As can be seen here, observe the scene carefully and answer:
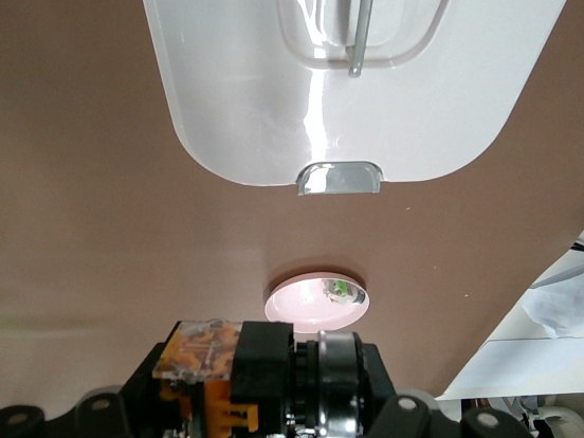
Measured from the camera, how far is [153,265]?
629 millimetres

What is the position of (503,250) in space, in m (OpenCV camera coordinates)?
(0.343, 0.051, 0.664)

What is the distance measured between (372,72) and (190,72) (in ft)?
0.366

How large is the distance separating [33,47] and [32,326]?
560 millimetres

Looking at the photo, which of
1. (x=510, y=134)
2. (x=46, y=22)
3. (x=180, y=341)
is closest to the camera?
(x=180, y=341)

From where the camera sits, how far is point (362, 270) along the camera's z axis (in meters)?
0.677

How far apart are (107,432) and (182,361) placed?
32mm

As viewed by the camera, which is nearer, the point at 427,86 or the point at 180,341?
the point at 180,341

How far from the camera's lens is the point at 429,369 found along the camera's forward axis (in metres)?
1.021

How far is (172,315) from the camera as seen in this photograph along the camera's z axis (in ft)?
2.441

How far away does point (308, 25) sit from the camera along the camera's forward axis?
0.764 ft

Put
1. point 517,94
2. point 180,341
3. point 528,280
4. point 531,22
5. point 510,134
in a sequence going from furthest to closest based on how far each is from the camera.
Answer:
point 528,280, point 510,134, point 517,94, point 531,22, point 180,341

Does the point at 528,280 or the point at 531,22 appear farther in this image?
the point at 528,280

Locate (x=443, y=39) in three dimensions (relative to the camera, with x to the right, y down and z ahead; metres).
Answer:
(0.090, -0.107, 0.242)

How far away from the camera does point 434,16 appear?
234 millimetres

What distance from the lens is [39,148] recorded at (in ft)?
1.499

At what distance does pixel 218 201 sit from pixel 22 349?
585 millimetres

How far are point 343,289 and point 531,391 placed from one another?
3.107ft

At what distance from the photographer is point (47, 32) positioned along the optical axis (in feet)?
1.200

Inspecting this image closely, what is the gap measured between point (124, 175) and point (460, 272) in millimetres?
555

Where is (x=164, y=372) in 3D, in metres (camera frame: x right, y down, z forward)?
(-0.038, 0.046, 0.122)

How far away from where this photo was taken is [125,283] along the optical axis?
66.0cm
